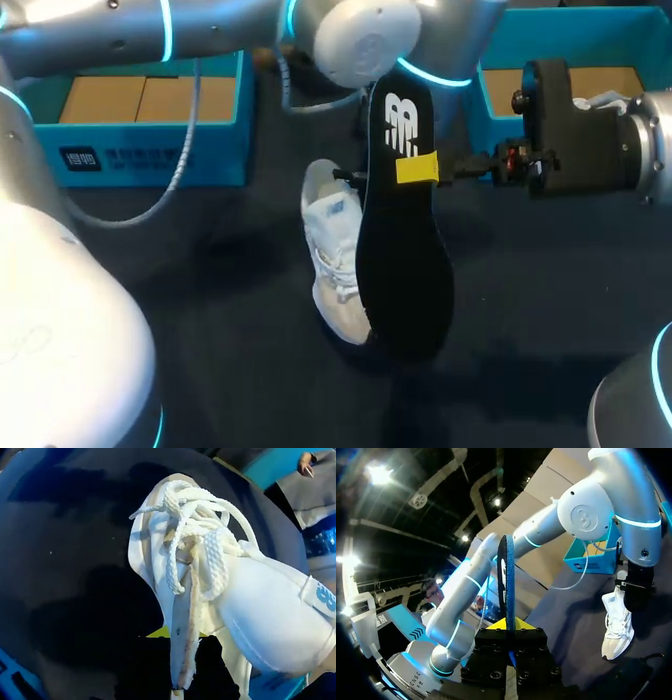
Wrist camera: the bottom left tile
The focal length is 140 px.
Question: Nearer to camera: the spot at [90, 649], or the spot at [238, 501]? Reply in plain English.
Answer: Between the spot at [90, 649] and the spot at [238, 501], the one that comes first in depth is the spot at [90, 649].

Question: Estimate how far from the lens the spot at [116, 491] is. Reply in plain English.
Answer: The photo places the spot at [116, 491] at a depth of 0.202 metres.

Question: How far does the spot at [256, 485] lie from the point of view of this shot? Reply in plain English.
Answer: From the lens, the spot at [256, 485] is about 1.724 metres away.

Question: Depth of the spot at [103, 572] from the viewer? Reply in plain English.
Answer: The depth of the spot at [103, 572] is 0.182 metres.

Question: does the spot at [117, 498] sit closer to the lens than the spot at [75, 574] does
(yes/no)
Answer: No

